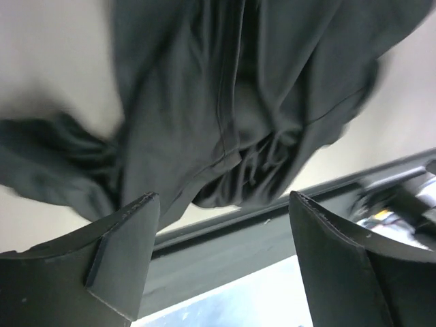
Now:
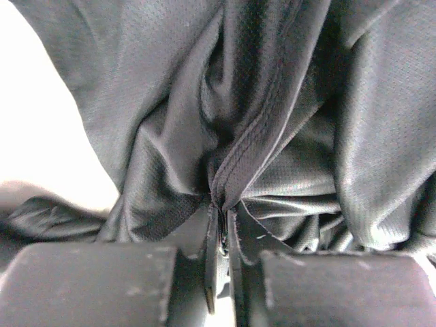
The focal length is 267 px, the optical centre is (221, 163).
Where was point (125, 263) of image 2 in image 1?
on the gripper
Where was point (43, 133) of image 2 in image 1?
[87, 62]
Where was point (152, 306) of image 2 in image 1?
on the gripper
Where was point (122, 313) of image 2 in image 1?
on the gripper
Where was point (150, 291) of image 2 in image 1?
on the gripper
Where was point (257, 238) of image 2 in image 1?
on the gripper
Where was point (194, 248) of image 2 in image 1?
on the gripper
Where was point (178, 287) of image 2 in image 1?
on the gripper
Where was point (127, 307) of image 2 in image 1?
on the gripper
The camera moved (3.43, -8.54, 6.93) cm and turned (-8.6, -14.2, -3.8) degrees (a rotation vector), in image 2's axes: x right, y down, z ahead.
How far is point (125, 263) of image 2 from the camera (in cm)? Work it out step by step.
Match in image 1: it moves with the camera, so can't triangulate
Depth ≈ 3.3 cm
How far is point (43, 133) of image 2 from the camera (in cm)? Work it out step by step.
Match in image 1: (87, 62)
Lens distortion: small
Without the rotation = (87, 62) rotated by (8.6, 14.2, 3.8) degrees = (164, 18)
Shift in x = 164 - 43 = 121 px
Pixels from centre = 164 - 221 = -57 px
Depth = (focal length * move right - pixels from centre * move ahead) / shift = (267 * 3.43 - (-57) * 6.93) / 121 = (915.81 - (-395.01)) / 121 = 1310.82 / 121 = 10.8 cm
